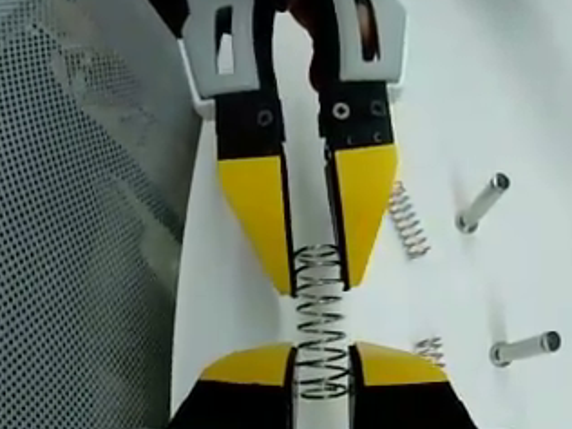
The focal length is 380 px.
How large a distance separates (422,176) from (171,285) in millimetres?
205

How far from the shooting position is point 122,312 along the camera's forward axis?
232mm

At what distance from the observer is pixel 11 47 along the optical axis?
156 mm

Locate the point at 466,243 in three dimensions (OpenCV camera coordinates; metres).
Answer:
(0.122, 0.021, 0.240)

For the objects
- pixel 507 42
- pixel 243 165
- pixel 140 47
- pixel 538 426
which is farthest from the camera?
pixel 507 42

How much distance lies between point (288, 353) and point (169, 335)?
19.1 centimetres

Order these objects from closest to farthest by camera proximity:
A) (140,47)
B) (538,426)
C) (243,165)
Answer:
(243,165) → (538,426) → (140,47)

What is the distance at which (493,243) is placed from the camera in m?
0.239

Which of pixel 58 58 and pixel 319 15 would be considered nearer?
pixel 319 15

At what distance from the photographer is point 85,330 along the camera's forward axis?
200 mm

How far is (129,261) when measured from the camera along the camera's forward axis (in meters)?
0.247

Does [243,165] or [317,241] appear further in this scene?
[317,241]

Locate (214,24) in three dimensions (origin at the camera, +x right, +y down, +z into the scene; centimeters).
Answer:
(-2.5, -6.5, 11.8)

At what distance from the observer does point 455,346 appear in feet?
0.690

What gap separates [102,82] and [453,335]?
0.280 meters

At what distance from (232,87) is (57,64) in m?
0.147

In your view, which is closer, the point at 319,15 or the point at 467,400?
the point at 319,15

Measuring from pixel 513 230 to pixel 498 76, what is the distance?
16.6cm

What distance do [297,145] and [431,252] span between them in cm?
12.4

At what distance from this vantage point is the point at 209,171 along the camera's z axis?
0.904 feet

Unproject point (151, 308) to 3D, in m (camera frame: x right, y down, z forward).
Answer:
(-0.097, 0.069, 0.259)

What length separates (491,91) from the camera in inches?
11.93

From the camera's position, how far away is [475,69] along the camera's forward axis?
31.7 centimetres
